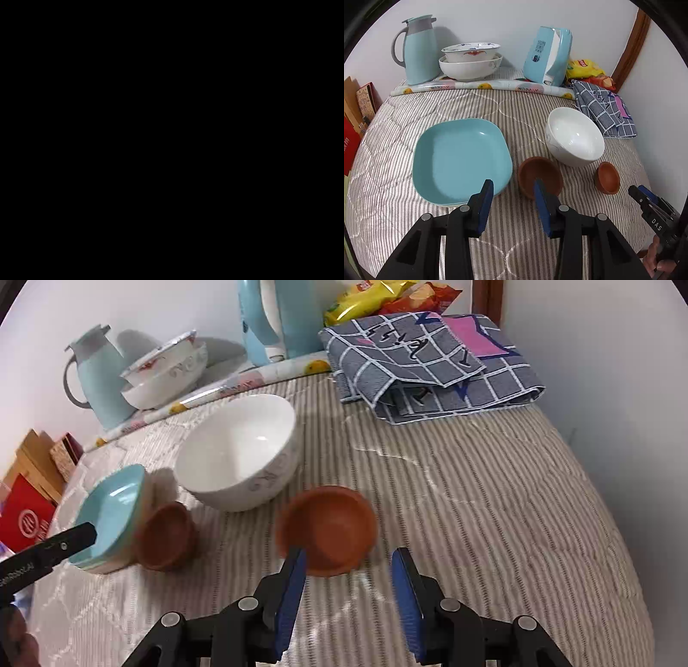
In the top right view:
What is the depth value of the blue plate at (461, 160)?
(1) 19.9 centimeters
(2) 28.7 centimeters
(1)

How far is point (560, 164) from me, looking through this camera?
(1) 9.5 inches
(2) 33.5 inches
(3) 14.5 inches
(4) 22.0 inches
(1)

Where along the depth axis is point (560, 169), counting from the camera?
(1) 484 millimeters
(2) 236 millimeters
(2)

